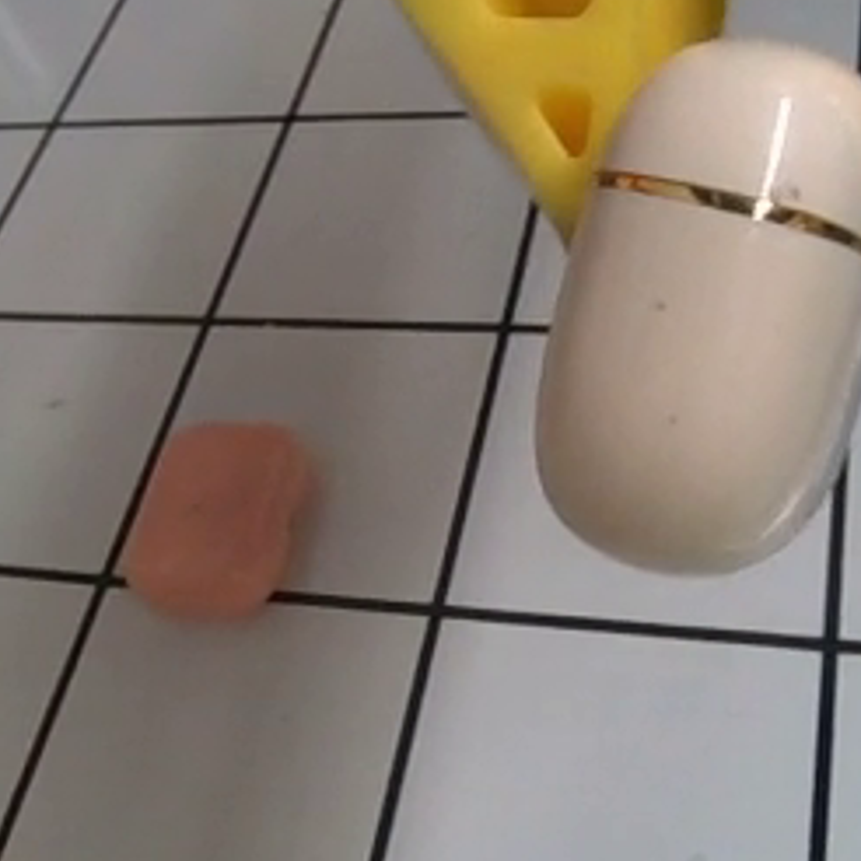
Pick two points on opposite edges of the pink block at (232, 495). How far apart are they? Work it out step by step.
Physical size ≈ 6.0 cm
Endpoints: (191, 621), (257, 422)
Apparent size = √((257 - 191)² + (621 - 422)²) = 210 px
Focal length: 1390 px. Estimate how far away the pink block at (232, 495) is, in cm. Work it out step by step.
Depth = focal length · physical size / apparent size = 1390 · 6.0 / 210 = 39.7 cm
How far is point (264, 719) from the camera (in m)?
0.360
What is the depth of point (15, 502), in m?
0.425
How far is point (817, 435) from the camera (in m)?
0.105
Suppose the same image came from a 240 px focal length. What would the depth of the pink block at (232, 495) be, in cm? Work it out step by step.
Depth = focal length · physical size / apparent size = 240 · 6.0 / 210 = 6.9 cm
